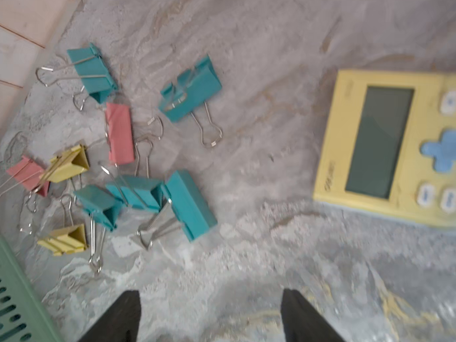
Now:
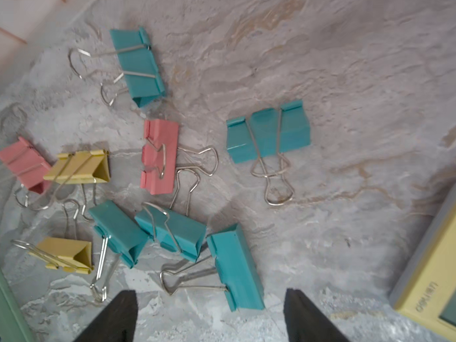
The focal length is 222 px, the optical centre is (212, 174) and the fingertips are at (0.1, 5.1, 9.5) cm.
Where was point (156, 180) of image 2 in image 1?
[118, 153]
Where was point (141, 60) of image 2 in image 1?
[94, 66]
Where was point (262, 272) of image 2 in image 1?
[213, 207]
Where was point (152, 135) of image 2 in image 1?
[109, 119]
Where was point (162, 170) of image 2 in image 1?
[122, 145]
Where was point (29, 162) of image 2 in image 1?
[31, 171]
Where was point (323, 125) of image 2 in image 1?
[231, 70]
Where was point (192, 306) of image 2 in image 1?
[167, 254]
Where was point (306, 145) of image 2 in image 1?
[220, 89]
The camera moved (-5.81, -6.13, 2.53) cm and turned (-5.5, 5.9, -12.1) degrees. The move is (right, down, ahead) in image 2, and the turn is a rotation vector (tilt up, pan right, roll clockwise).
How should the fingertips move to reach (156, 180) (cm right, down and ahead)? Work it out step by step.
Same point in image 1: (118, 153)
Lens distortion: small
With the camera's turn undone = (118, 153) rotated by (5.5, -5.9, 12.1) degrees = (97, 106)
Shift in y = 106 - 180 = -74 px
Pixels from centre = 106 - 174 = -68 px
Depth = (focal length * move down - pixels from centre * move ahead) / shift = (222 * (-6.13) - (-68) * 2.53) / (-74) = (-1360.86 - (-172.04)) / (-74) = -1188.82 / (-74) = 16.1 cm
Right of the camera = (x - centre x) * depth / focal length = (156 - 212) * 16.1 / 222 = -4.1 cm
Down from the camera = (y - centre y) * depth / focal length = (180 - 174) * 16.1 / 222 = 0.4 cm
Offset = (right, down, depth) - fingertips = (-4.1, 0.4, 16.1) - (0.1, 5.1, 9.5) = (-4.2, -4.7, 6.6) cm
Would closing now pinch that exact spot? no
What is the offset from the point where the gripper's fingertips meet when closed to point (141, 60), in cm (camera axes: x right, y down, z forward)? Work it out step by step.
Same point in image 1: (94, 66)
Lens distortion: small
With the camera's turn undone = (94, 66) rotated by (5.5, -5.9, 12.1) degrees = (86, 2)
Shift in y = 2 - 60 = -58 px
Pixels from centre = 2 - 174 = -172 px
Depth = (focal length * move down - pixels from centre * move ahead) / shift = (222 * (-6.13) - (-172) * 2.53) / (-58) = (-1360.86 - (-435.16)) / (-58) = -925.7 / (-58) = 16.0 cm
Right of the camera: about -5.1 cm
Down from the camera: about -7.6 cm
Offset = (right, down, depth) - fingertips = (-5.1, -7.6, 16.0) - (0.1, 5.1, 9.5) = (-5.2, -12.7, 6.5) cm
Would closing now pinch that exact spot? no
